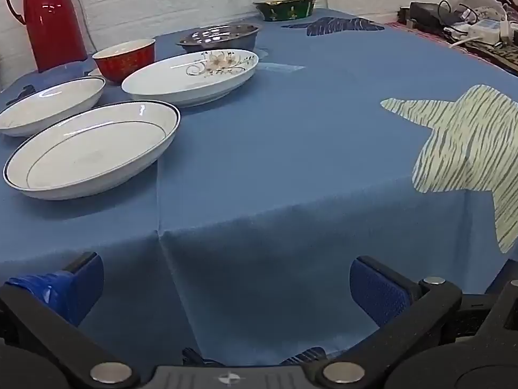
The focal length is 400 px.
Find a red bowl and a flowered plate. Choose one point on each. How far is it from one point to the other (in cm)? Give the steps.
Red bowl: pixel (124, 58), depth ≈ 59.0 cm
Flowered plate: pixel (190, 75), depth ≈ 56.6 cm
Difference in the image plane ≈ 11.4 cm
Depth difference = 59.0 - 56.6 = 2.4 cm
Straight-line distance = sqrt(difference in the image plane^2 + depth difference^2) = sqrt(11.4^2 + 2.4^2) = 11.6 cm
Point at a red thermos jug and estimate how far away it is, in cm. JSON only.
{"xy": [44, 12], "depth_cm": 86.1}
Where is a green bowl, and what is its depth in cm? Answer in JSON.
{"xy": [285, 6], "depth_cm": 90.3}
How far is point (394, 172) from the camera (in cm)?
27.8
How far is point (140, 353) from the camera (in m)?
0.29
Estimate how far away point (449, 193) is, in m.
0.27
